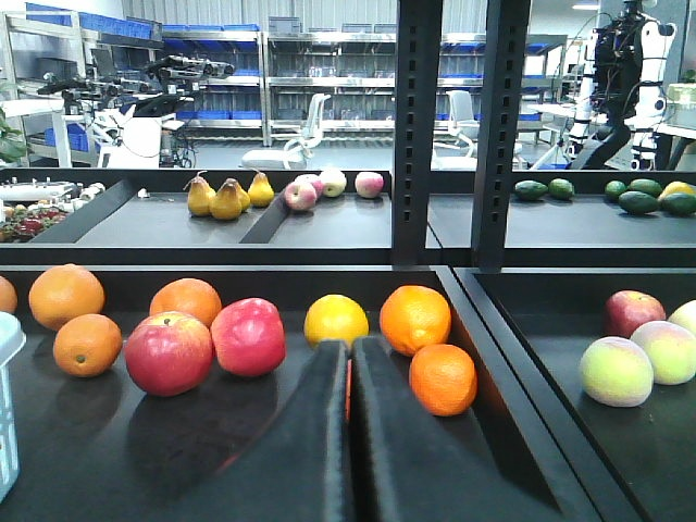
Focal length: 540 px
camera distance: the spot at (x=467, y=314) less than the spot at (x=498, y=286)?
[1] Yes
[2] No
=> 1
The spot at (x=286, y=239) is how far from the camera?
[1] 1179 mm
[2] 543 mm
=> 1
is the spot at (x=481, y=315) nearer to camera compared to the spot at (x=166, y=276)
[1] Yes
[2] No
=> 1
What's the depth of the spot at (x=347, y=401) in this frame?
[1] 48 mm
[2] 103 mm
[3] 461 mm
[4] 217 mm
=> 2
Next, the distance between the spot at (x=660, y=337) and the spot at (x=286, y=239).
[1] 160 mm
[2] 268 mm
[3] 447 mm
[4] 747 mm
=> 4
